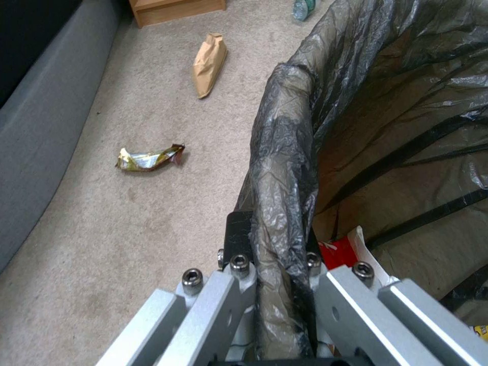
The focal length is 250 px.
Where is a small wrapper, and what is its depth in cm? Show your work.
Location: (141, 161)
Opposite edges: (117, 161), (181, 156)
Size in pixels = √((181 - 117)² + (161 - 156)²) = 64 px
Physical size ≈ 16.4 cm
Depth = focal length × physical size / size in pixels = 250 × 16.4 / 64 = 64.1 cm
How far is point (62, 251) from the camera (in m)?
0.577
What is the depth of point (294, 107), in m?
0.133
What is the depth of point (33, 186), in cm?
61.0
